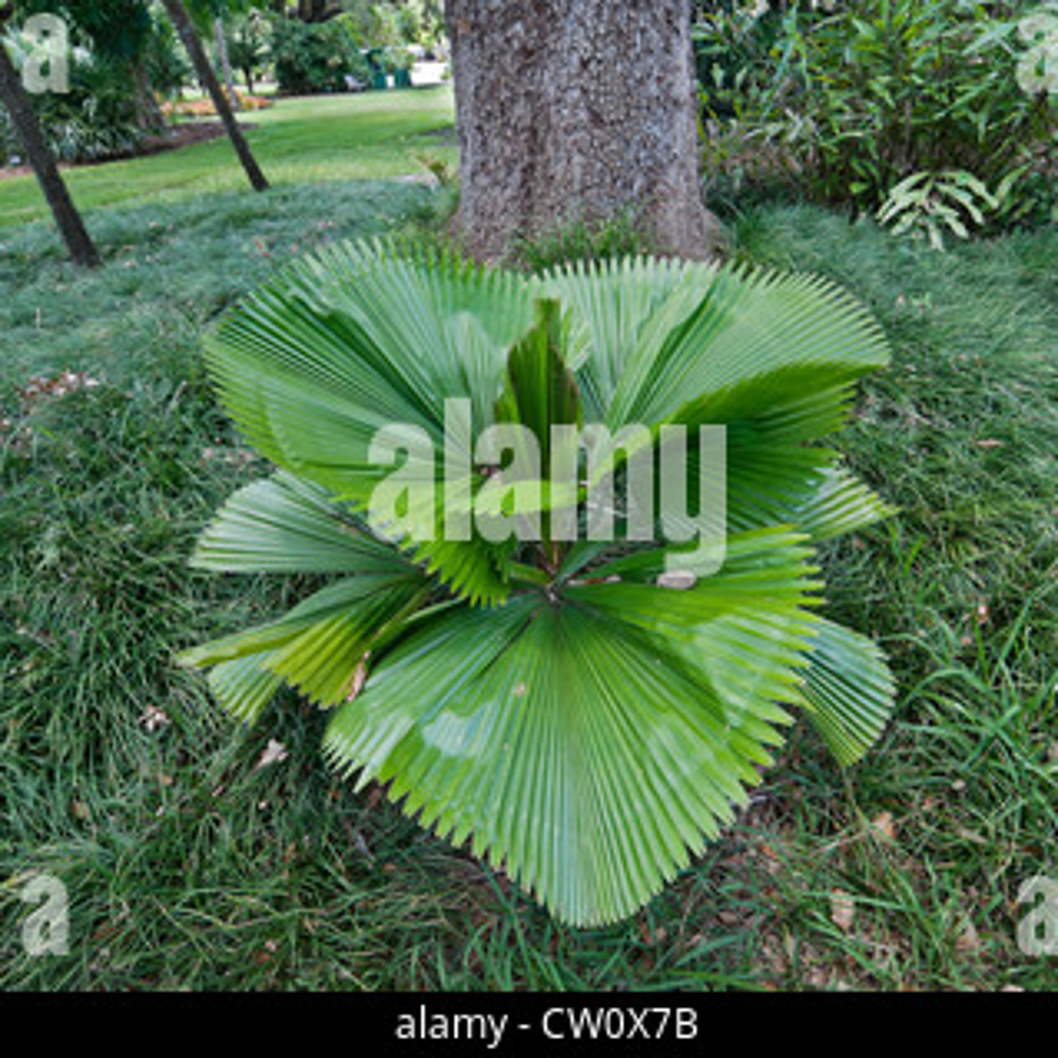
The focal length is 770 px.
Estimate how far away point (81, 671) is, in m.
1.664
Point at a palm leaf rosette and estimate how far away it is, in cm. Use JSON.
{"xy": [548, 608], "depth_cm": 134.1}
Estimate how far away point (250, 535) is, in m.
1.485
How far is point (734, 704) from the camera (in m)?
1.063
